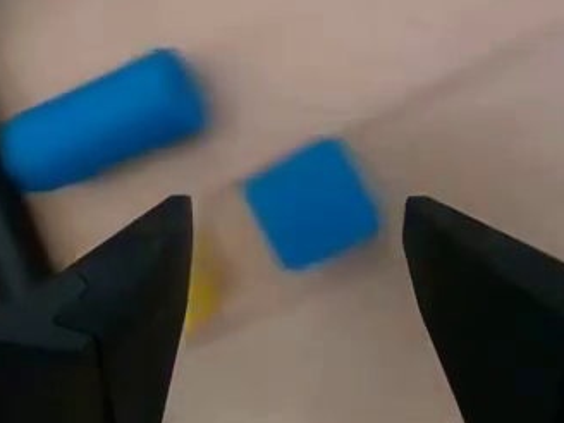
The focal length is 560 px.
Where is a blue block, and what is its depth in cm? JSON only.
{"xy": [315, 210], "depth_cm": 15.0}
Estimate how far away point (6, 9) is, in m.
0.216
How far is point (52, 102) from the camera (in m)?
0.183
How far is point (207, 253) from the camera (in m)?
0.190
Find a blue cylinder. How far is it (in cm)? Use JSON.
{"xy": [134, 110], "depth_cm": 17.1}
